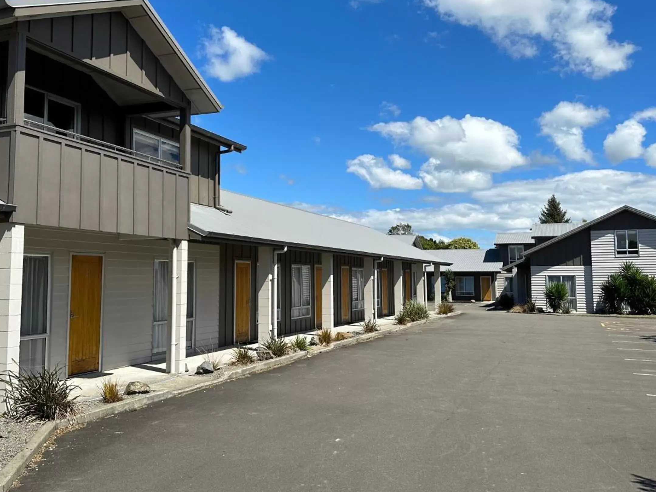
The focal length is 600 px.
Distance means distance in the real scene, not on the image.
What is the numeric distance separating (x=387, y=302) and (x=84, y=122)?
71.4ft

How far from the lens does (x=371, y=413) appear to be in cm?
911

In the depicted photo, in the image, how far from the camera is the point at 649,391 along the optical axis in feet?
37.5

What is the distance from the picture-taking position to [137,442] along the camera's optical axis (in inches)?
288

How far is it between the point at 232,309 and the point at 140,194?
6.32 metres

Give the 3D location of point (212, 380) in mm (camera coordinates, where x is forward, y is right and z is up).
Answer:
(11249, -2185, -2525)

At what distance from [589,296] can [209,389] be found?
32.3 m

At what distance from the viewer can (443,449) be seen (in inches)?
286

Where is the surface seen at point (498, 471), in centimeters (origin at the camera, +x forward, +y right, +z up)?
(646, 178, -236)

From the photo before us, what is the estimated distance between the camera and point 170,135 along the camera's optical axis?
14.1 metres

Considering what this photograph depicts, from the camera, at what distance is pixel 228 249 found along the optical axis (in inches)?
637

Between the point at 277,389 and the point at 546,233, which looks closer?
the point at 277,389

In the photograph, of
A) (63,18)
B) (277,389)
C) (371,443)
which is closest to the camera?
(371,443)

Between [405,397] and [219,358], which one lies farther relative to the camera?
[219,358]

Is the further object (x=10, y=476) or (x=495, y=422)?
(x=495, y=422)

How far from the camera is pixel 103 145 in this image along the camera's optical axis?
10.8m

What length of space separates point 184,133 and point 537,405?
841 cm

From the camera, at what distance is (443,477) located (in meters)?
6.24

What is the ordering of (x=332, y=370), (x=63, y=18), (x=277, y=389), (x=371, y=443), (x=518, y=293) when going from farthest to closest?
(x=518, y=293) → (x=332, y=370) → (x=277, y=389) → (x=63, y=18) → (x=371, y=443)

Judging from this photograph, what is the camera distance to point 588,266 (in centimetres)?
3754

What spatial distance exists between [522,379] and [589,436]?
4.54 meters

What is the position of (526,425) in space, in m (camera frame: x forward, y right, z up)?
(8.52, 2.75, -2.48)

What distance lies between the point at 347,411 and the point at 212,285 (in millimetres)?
7104
